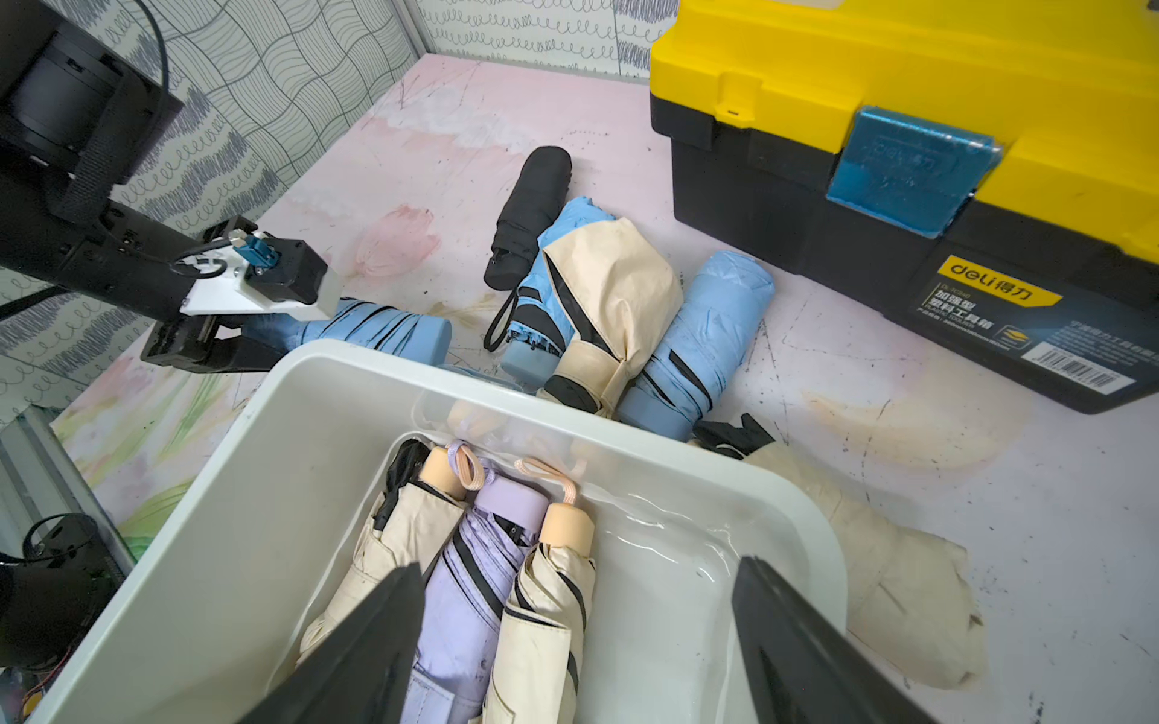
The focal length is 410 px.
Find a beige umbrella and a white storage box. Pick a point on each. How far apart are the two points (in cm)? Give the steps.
Beige umbrella: at (533, 687), depth ~ 20.5 cm
White storage box: at (187, 650), depth ~ 21.6 cm
Difference across the image ~ 18.6 cm
Depth difference = 21.6 - 20.5 = 1.1 cm
Straight-line distance = sqrt(difference across the image**2 + depth difference**2) = sqrt(18.6**2 + 1.1**2) = 18.6 cm
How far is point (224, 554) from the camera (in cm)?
21.9
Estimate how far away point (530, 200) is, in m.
0.41
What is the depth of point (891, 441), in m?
0.28
